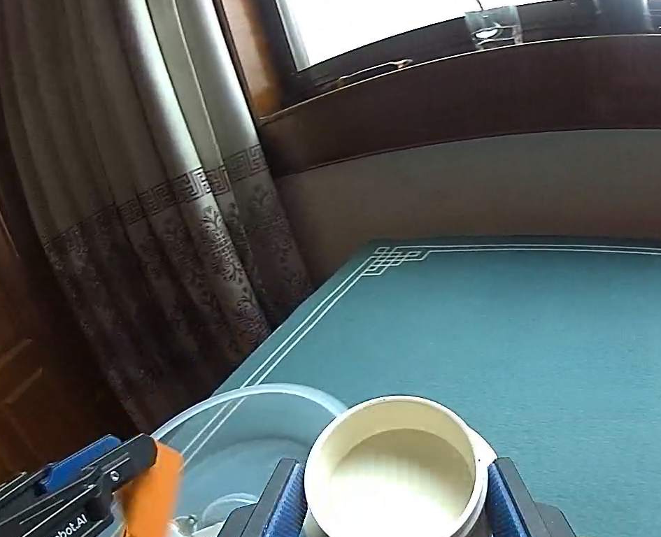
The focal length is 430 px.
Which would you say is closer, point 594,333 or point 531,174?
point 594,333

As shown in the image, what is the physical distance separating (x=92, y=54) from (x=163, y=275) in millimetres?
514

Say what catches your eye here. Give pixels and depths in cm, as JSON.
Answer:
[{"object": "desk", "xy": [641, 354], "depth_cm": 25.0}, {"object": "cream jar", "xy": [396, 501], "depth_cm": 9.9}]

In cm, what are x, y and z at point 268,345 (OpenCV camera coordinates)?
(-6.8, 8.1, 46.2)

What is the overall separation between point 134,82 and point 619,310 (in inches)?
32.28

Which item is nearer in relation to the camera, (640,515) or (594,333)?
(640,515)

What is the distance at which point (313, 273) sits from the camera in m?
0.822

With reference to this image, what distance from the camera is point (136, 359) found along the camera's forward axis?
3.107 feet

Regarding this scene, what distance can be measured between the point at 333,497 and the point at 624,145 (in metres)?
0.490

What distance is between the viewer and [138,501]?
0.651 feet

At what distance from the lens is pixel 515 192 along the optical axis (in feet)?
1.684

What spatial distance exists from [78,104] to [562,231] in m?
0.923

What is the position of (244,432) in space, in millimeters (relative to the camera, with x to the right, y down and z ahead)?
(-73, 129, 329)

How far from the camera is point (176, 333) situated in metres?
0.961

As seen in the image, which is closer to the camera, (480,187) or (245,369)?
(245,369)

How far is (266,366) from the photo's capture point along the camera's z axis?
1.391 feet

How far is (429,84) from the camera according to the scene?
0.519 metres

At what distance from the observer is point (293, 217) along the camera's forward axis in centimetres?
79.1
